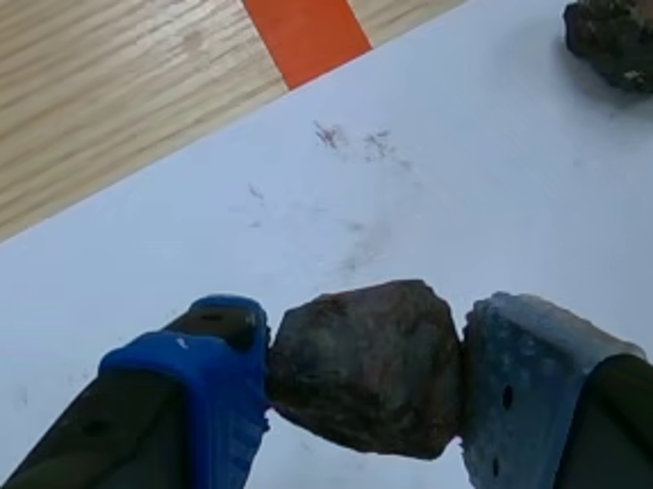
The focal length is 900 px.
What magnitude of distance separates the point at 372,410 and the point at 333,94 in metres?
0.09

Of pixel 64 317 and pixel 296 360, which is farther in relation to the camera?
pixel 64 317

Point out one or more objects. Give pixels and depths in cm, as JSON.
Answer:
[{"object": "dark mineral", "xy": [633, 35], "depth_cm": 18.2}, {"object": "reddish-brown mineral", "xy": [367, 367], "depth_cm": 13.1}]

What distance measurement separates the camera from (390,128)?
195mm

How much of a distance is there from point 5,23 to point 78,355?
2.80 inches

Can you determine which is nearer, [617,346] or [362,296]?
[617,346]

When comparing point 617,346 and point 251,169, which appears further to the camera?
point 251,169

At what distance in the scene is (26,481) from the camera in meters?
0.09

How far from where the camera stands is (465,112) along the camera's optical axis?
197 millimetres

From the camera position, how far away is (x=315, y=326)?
0.442 ft

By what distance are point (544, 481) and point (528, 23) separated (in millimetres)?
115

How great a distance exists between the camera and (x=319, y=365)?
0.13 m

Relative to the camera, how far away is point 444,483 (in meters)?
0.18

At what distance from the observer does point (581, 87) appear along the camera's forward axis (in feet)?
0.66

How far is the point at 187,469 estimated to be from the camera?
11.8cm

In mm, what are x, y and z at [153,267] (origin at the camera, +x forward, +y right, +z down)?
(185, -36, 5)

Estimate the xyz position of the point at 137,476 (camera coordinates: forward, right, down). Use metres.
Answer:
(0.100, -0.022, 0.027)

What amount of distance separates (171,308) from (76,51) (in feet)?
0.19
